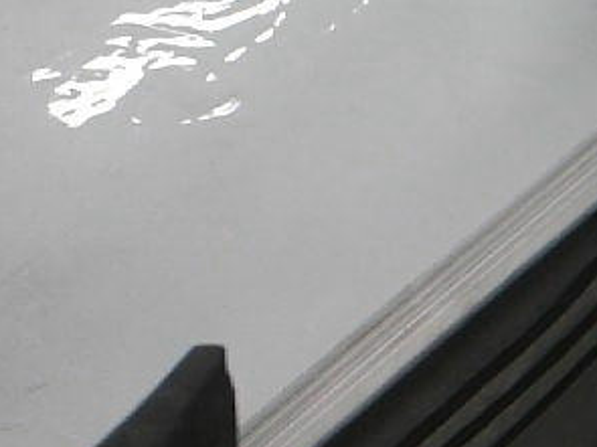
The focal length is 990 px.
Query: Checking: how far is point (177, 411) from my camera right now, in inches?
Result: approx. 3.8 in
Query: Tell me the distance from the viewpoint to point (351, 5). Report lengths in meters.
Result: approx. 0.275 m
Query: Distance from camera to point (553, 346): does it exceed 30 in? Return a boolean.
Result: false
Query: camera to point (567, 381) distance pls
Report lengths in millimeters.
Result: approx. 501 mm
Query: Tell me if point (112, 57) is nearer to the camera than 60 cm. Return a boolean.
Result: true
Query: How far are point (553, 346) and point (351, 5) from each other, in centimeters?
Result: approx. 24.4 cm
